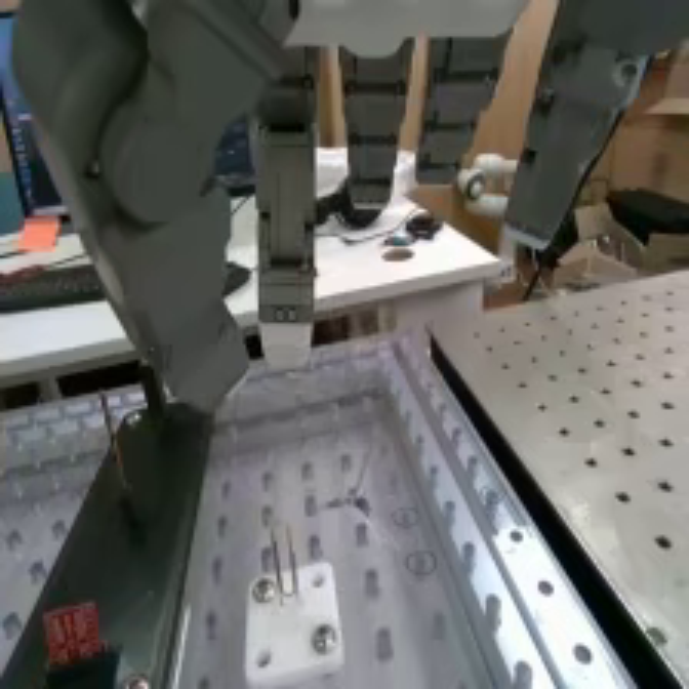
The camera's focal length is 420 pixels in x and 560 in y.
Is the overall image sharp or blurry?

Blurry

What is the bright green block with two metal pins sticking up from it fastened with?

The block is white, and it's fastened with screws.

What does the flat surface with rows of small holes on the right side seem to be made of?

Metal

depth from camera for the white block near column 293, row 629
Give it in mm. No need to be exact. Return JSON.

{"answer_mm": 178}

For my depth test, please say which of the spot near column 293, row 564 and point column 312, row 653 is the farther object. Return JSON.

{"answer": "spot near column 293, row 564"}

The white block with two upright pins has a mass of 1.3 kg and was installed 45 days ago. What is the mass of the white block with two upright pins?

1.3 kg

